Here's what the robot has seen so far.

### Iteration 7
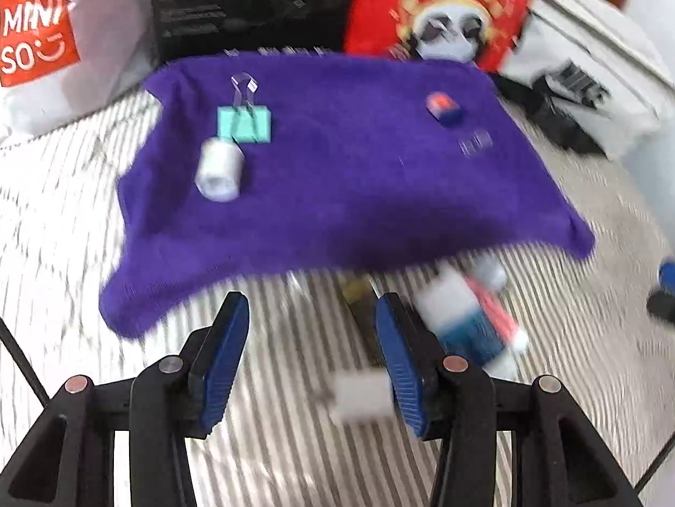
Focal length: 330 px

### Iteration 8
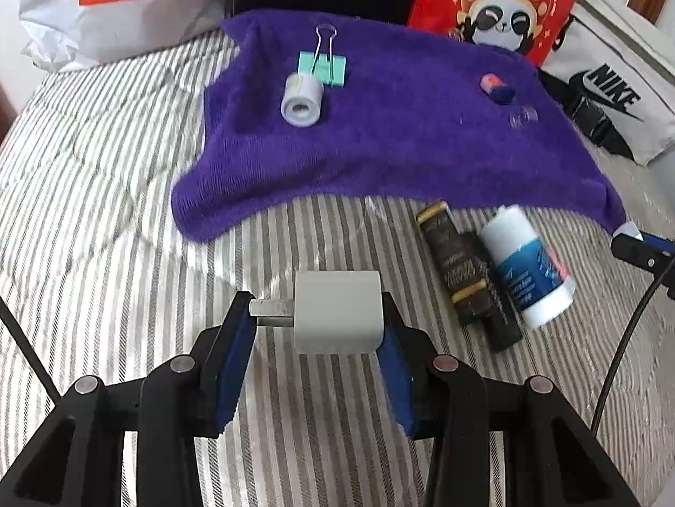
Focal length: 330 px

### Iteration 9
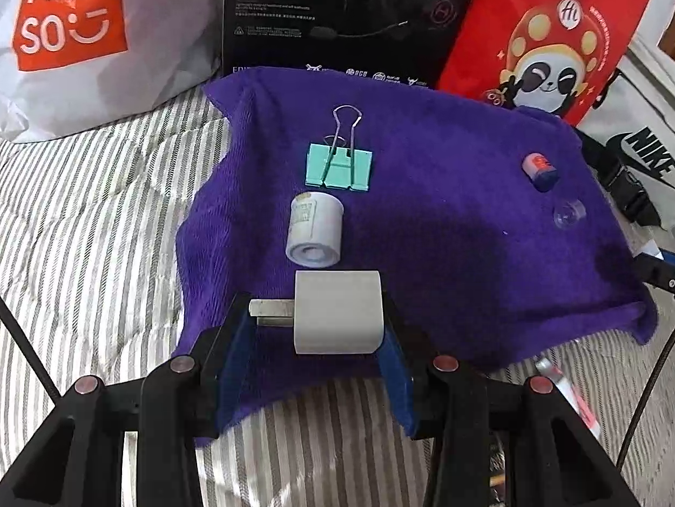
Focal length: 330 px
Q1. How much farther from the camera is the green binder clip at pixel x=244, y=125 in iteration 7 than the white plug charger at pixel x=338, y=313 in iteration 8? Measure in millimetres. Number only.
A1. 159

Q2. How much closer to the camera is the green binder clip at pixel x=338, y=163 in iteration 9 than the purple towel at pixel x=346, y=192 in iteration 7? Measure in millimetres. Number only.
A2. 33

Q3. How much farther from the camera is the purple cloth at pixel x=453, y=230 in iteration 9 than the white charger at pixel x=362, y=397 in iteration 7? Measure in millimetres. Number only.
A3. 66

